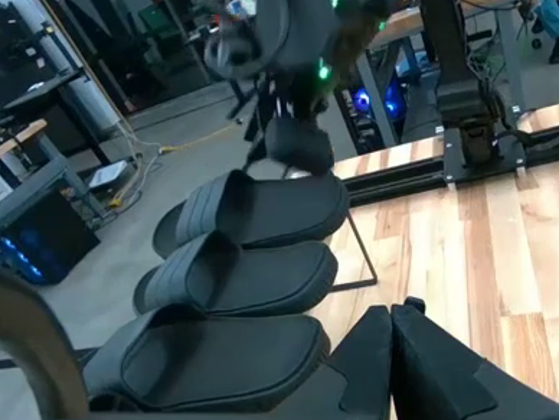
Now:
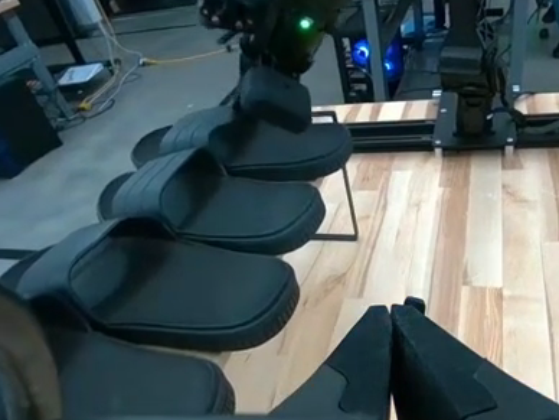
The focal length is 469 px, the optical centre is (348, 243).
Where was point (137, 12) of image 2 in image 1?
[150, 106]
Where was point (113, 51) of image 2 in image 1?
[133, 146]
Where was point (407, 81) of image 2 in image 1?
[411, 118]
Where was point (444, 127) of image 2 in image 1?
[453, 161]
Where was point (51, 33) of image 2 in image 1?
[77, 143]
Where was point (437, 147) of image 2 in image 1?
[449, 182]
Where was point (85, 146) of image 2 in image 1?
[121, 240]
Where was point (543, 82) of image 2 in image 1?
[544, 93]
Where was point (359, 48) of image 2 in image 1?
[359, 96]
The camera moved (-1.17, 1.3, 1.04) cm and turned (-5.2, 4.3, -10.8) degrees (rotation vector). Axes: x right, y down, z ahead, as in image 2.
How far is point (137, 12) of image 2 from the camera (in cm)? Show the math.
Same point in image 1: (150, 106)
Lens distortion: small
Corrected for the turn = (150, 106) rotated by (5.2, -4.3, 10.8) degrees = (135, 12)
Parallax in x = 135 - 137 = -2 px, too small to triangulate
Depth by eye ≈ 511.8 cm
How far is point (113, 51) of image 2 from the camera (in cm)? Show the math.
Same point in image 1: (133, 146)
Lens distortion: small
Corrected for the turn = (133, 146) rotated by (5.2, -4.3, 10.8) degrees = (110, 51)
Parallax in x = 110 - 113 = -3 px, too small to triangulate
Depth by eye ≈ 430.5 cm
